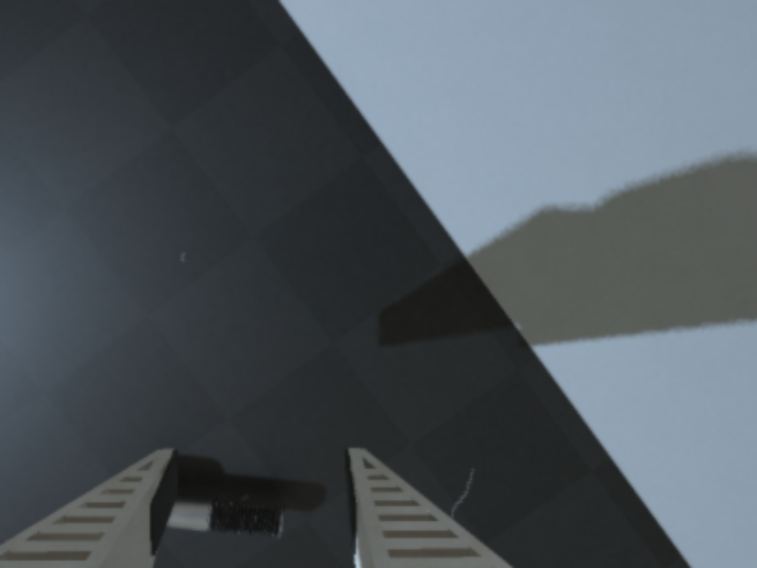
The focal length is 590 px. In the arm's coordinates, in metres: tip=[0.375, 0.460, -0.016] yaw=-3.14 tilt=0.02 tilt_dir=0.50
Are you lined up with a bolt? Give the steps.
Bolt: pixel (223, 516)
Where the gripper would land: (275, 381)
Offset right in the image ≈ -0.015 m
Offset up in the image ≈ -0.039 m
Image right, in the arm's axes = (cos(yaw), sin(yaw)) = (cos(-3.14), sin(-3.14)) = (-1.000, -0.002)
Image up, in the arm's axes = (-sin(yaw), cos(yaw)) = (0.002, -1.000)
Move = offset right × image right + offset up × image up = -0.015 × (-1.000, -0.002) + (-0.039) × (0.002, -1.000) = (0.015, 0.039) m
Goal = tip + move = (0.375, 0.460) + (0.015, 0.039) = (0.390, 0.499) m
Length of the move = √(0.015² + 0.039²) = 0.042 m
Lined up (within 0.02 m)? 0.042 ≥ 0.02, so no
